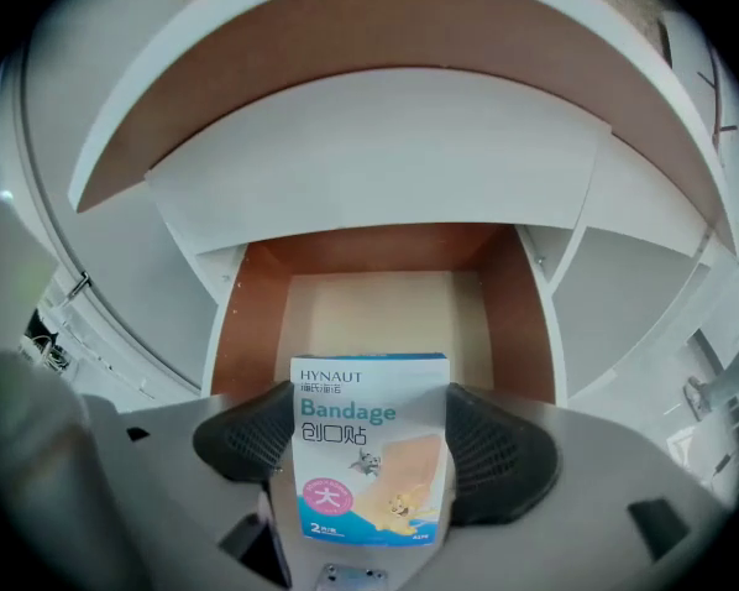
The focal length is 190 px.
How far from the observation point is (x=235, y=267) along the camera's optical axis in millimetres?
172

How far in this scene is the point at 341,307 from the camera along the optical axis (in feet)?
0.82

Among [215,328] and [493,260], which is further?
[493,260]

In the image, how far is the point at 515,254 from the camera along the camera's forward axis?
0.522ft

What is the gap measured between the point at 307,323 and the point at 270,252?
107 millimetres

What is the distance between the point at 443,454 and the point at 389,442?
0.098ft

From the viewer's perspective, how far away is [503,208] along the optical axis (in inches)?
3.45

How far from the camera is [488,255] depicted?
0.21 m

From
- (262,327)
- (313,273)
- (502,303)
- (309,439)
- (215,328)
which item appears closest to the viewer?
(309,439)

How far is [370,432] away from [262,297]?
200 millimetres

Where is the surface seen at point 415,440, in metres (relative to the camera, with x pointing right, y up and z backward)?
(0.024, -0.073, -0.079)

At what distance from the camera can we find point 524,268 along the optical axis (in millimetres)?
148

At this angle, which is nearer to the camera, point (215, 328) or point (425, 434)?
point (425, 434)

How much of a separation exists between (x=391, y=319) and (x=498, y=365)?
0.470 feet

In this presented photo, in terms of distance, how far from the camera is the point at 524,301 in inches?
5.87

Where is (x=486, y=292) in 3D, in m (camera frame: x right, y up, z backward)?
(0.155, 0.004, -0.225)

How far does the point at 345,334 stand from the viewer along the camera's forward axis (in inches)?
9.30
